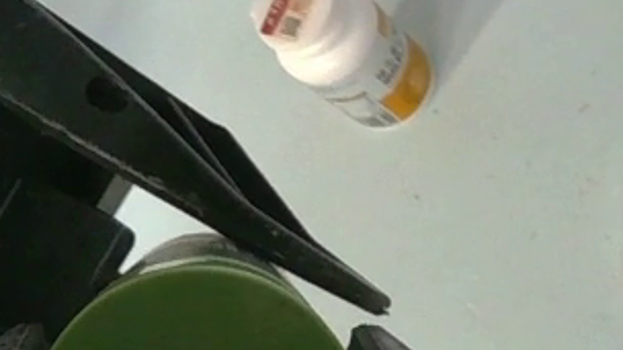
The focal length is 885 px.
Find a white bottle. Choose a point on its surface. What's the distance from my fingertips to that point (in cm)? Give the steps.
Where the fingertips would meet: at (201, 340), depth ≈ 14.9 cm
White bottle: at (345, 52), depth ≈ 38.6 cm
Ahead = object depth - fingertip depth = 38.6 - 14.9 = 23.7 cm
Right of the fingertips ≈ 6.2 cm
Down from the fingertips ≈ -9.9 cm
Distance = √(ahead² + right² + down²) = √(23.7² + 6.2² + (-9.9)²) = 26.4 cm
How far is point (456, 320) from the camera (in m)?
0.418
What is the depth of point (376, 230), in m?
0.452
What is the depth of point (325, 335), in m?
0.124
